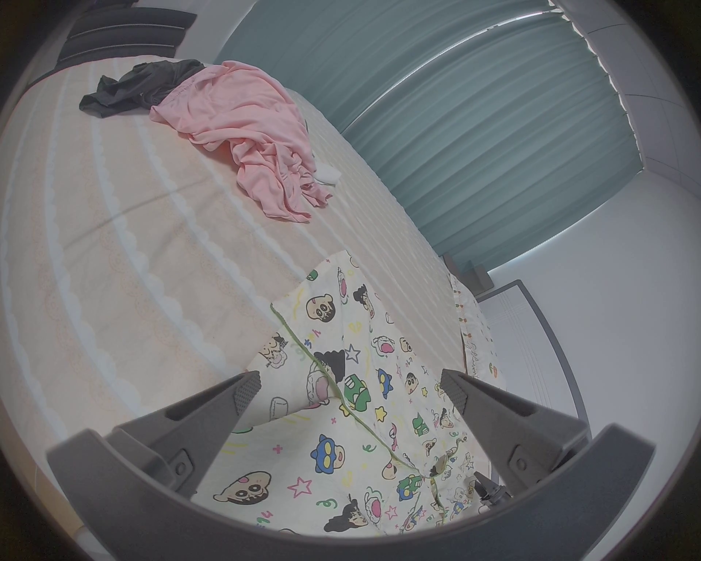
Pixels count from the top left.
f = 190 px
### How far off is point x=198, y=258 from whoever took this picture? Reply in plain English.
The distance between the lens and point x=198, y=258 is 0.168 meters.

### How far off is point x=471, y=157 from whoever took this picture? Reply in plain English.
The distance between the lens and point x=471, y=157 is 1.028 meters.

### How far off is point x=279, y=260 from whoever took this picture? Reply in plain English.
The distance between the lens and point x=279, y=260 is 0.248 meters.

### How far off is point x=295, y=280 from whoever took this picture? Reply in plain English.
The distance between the lens and point x=295, y=280 is 0.253 meters.

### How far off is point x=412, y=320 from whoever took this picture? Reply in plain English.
The distance between the lens and point x=412, y=320 is 0.464 meters.

